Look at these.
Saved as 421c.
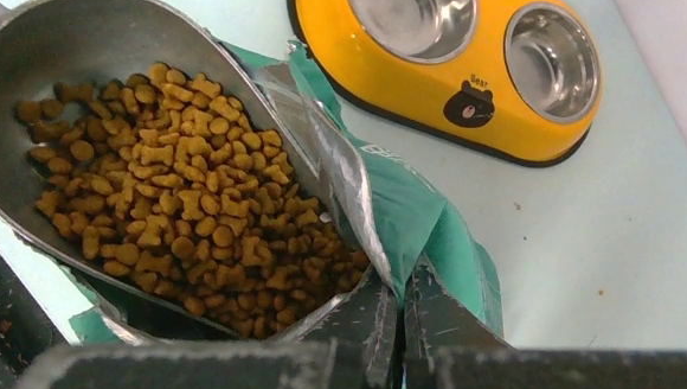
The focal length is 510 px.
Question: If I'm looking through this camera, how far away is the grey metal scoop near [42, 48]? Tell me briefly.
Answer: Maybe 16.0 cm.

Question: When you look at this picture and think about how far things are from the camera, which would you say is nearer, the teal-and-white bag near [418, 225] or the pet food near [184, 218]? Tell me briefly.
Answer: Going with the teal-and-white bag.

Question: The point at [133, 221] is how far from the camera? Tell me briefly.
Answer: That's 16.6 cm.

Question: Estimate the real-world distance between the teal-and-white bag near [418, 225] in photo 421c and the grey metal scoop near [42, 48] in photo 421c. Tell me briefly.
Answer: Roughly 12.3 cm.

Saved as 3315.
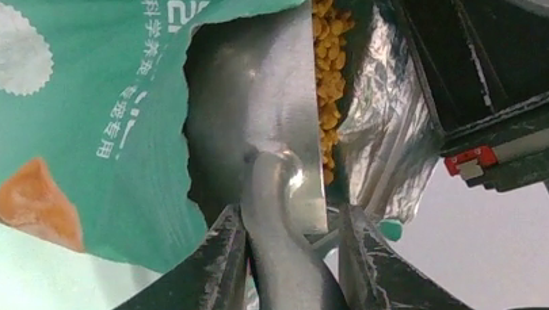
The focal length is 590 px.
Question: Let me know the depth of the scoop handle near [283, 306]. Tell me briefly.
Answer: Roughly 10.9 cm.

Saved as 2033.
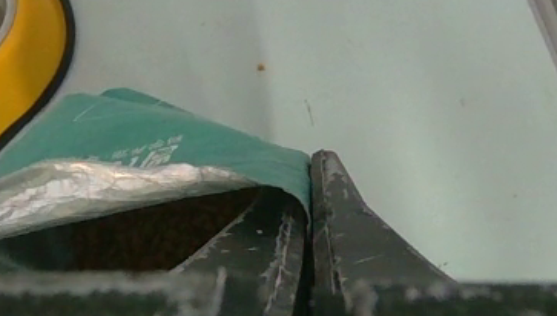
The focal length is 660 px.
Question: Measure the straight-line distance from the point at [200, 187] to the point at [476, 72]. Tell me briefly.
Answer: ~52.6 cm

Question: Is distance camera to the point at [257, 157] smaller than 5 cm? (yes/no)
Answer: No

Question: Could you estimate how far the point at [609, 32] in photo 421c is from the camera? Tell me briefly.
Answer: Roughly 62.2 cm.

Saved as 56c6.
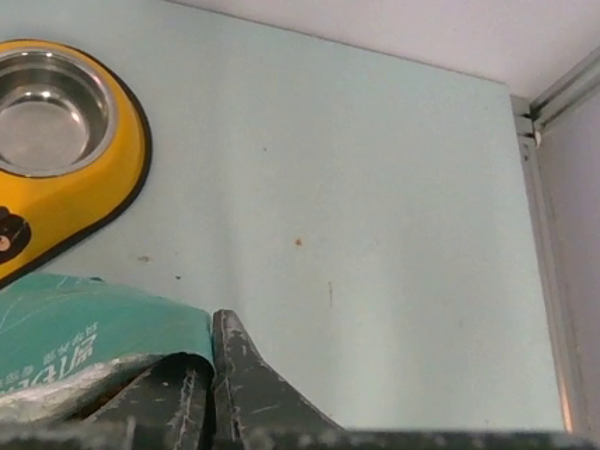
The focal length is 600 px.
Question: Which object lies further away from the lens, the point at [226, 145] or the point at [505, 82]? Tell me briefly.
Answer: The point at [505, 82] is further.

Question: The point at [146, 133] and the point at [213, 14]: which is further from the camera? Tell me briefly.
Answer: Farther: the point at [213, 14]

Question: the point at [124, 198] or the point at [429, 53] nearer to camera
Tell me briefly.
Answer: That would be the point at [124, 198].

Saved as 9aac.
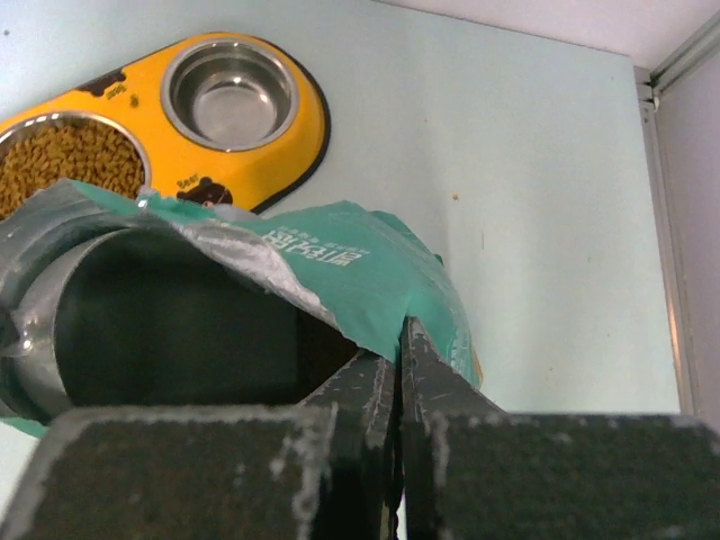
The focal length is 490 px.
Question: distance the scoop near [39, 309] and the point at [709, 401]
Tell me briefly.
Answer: That's roughly 70.6 cm.

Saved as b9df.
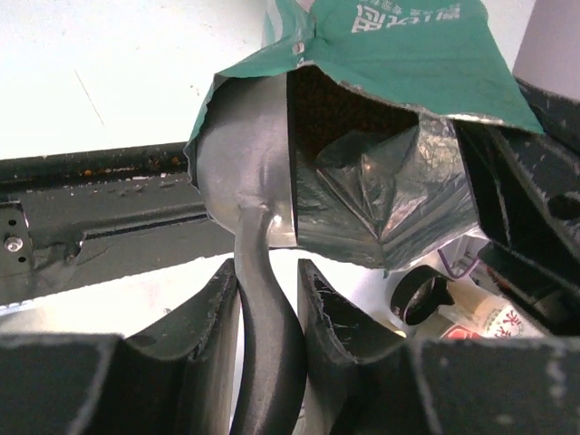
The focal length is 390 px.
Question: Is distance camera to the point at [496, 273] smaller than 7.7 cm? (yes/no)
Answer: No

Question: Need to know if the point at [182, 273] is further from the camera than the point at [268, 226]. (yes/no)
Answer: Yes

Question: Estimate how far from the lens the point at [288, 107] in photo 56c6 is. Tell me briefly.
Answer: It's about 65.9 cm away.

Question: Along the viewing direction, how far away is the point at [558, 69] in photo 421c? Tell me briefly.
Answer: Close to 56.2 cm.

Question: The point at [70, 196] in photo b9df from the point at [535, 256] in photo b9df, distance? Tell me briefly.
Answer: I'd say 37.7 cm.

